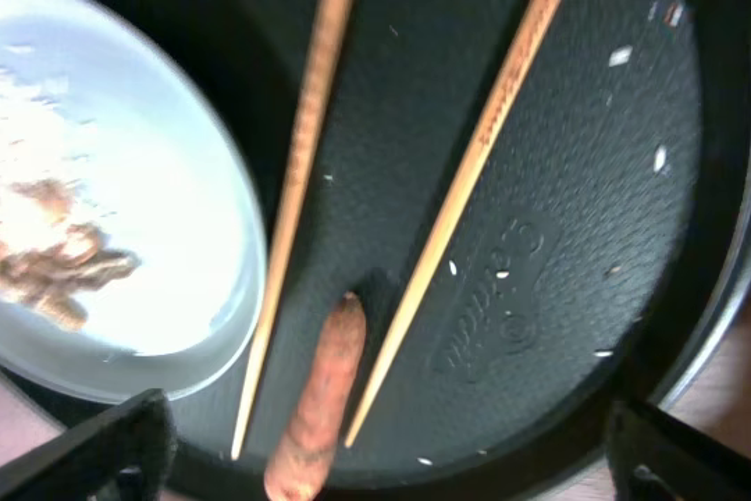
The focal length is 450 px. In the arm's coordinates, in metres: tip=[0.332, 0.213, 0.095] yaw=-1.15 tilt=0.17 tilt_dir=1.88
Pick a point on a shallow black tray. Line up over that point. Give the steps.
Shallow black tray: pixel (626, 242)
Where the gripper would land: (424, 240)
Gap right in the image ~ 0.076 m
Gap up in the image ~ 0.004 m
Image right, in the arm's axes = (cos(yaw), sin(yaw)) = (cos(-1.15), sin(-1.15)) = (0.408, -0.913)
Image up, in the arm's axes = (-sin(yaw), cos(yaw)) = (0.913, 0.408)
Move = gap right * image right + gap up * image up = 0.076 * (0.408, -0.913) + 0.004 * (0.913, 0.408) = (0.035, -0.068) m
Goal = tip + move = (0.332, 0.213) + (0.035, -0.068) = (0.367, 0.145) m
Distance to move = sqrt(0.035**2 + (-0.068)**2) = 0.076 m
Already lined up (within 0.02 m)? 0.076 >= 0.02, so no
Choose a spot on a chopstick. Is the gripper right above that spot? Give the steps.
Chopstick: pixel (416, 291)
Where the gripper would land: (424, 240)
Gap right in the image ~ -0.003 m
Gap up in the image ~ -0.024 m
Image right, in the arm's axes = (cos(yaw), sin(yaw)) = (cos(-1.15), sin(-1.15)) = (0.408, -0.913)
Image up, in the arm's axes = (-sin(yaw), cos(yaw)) = (0.913, 0.408)
Move = gap right * image right + gap up * image up = -0.003 * (0.408, -0.913) + (-0.024) * (0.913, 0.408) = (-0.023, -0.007) m
Goal = tip + move = (0.332, 0.213) + (-0.023, -0.007) = (0.309, 0.206) m
Distance to move = sqrt((-0.023)**2 + (-0.007)**2) = 0.024 m
Lined up (within 0.02 m)? 0.024 >= 0.02, so no
